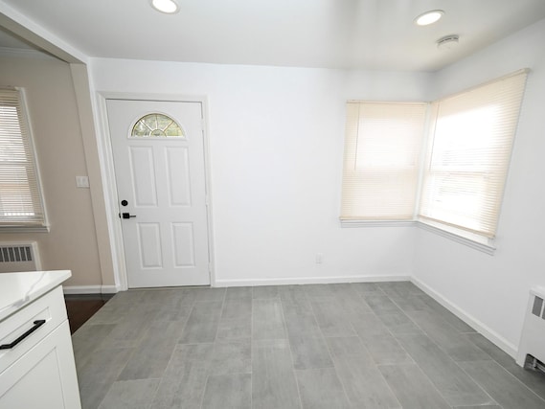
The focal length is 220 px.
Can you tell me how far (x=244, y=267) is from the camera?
2.77 metres

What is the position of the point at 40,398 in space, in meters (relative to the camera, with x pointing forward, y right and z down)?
(0.96, -0.99, 0.83)

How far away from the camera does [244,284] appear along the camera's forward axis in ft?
9.12

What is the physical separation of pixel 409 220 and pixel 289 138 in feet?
5.88

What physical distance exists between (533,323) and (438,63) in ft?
7.99

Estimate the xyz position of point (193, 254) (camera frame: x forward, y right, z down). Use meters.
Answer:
(2.71, -0.94, 0.60)

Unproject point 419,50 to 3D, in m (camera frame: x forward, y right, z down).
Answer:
(2.05, 1.35, -1.42)

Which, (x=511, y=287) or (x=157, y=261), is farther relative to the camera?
(x=157, y=261)

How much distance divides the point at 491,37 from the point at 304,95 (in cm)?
159

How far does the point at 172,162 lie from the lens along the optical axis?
8.25ft

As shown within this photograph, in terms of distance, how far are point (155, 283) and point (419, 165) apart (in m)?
3.45

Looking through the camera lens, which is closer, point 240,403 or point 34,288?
point 34,288

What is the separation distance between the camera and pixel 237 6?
4.95 feet

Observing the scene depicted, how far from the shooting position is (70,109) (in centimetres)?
233

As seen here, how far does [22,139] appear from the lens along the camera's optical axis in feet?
7.63

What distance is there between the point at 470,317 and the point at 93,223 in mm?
3980

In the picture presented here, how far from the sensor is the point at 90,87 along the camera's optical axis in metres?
2.29

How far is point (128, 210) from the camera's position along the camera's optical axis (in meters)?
2.57

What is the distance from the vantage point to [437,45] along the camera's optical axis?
6.39 ft

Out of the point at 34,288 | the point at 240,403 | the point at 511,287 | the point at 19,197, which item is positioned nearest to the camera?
the point at 34,288

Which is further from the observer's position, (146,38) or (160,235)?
(160,235)

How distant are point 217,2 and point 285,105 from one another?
1.15 meters

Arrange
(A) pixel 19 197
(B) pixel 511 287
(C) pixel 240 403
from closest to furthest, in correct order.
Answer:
(C) pixel 240 403
(B) pixel 511 287
(A) pixel 19 197
